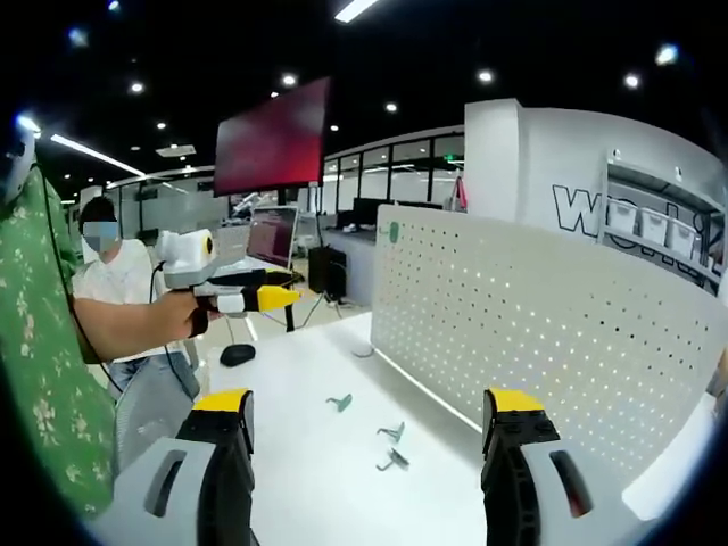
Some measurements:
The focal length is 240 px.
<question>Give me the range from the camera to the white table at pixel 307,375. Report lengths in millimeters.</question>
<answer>508 millimeters</answer>
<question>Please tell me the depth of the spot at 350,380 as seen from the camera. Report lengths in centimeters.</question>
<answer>51 centimeters</answer>
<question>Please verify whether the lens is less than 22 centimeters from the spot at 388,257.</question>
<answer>no</answer>
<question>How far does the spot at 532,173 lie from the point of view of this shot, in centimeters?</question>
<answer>198 centimeters</answer>
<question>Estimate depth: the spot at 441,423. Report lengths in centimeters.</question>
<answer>39 centimeters</answer>
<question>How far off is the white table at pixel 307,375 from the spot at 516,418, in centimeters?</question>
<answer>51 centimeters</answer>
